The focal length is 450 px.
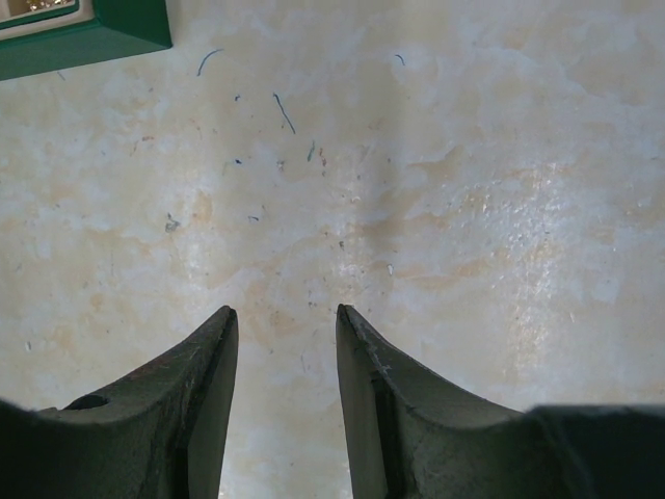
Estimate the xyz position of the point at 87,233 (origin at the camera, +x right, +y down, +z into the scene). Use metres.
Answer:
(-0.168, -0.011, 0.294)

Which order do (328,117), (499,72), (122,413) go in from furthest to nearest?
1. (328,117)
2. (499,72)
3. (122,413)

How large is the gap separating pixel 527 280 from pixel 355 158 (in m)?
0.109

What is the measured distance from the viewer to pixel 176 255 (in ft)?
0.926

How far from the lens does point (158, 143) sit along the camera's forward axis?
0.268m

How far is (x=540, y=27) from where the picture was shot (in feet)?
0.694

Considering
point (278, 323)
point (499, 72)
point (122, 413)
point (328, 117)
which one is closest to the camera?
point (122, 413)

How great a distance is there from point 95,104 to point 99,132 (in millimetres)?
17

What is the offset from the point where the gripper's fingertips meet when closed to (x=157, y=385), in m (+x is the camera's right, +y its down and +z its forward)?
(-0.016, 0.003, -0.069)

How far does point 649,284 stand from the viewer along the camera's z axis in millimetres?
226

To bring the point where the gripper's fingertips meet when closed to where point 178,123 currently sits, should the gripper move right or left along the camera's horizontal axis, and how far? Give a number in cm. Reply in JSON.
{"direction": "left", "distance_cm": 7.7}

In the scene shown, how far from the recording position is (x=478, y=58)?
22.0 centimetres

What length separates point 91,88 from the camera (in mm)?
270

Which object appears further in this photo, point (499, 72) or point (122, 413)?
point (499, 72)

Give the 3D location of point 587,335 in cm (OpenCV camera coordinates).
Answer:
(12.9, 4.4, 23.7)

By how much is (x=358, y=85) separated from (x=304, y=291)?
119 mm

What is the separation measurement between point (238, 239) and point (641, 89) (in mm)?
214

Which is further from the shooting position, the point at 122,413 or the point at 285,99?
the point at 285,99

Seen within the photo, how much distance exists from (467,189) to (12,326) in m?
0.346

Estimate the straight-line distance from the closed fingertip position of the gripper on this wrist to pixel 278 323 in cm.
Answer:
13.2

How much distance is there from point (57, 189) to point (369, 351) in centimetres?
28.1

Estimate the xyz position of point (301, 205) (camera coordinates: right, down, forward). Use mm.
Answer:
(-18, -25, 256)

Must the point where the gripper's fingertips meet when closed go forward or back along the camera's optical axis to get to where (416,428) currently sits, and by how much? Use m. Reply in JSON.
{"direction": "back", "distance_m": 0.092}

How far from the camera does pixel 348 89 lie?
0.775ft

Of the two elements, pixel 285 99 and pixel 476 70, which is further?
pixel 285 99

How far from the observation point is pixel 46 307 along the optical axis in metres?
0.318

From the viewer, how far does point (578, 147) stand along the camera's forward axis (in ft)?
0.719
